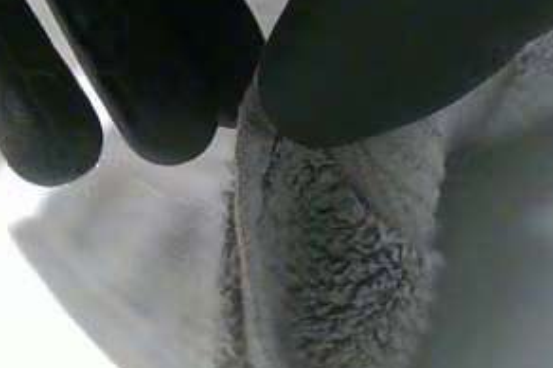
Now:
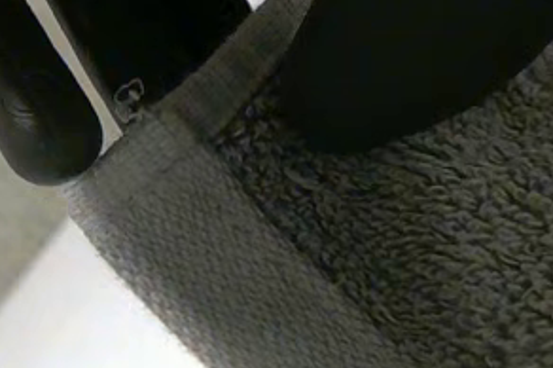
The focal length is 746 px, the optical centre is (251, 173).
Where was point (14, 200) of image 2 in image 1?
out of view
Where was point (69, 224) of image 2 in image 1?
out of view
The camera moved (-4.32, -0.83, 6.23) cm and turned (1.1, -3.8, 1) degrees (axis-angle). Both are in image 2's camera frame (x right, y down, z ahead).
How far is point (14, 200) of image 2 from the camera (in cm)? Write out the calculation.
Same point in image 1: out of view, so can't triangulate
Depth by eye: about 58.2 cm
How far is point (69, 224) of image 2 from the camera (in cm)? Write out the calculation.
Same point in image 1: out of view, so can't triangulate
Depth by eye: about 58.6 cm
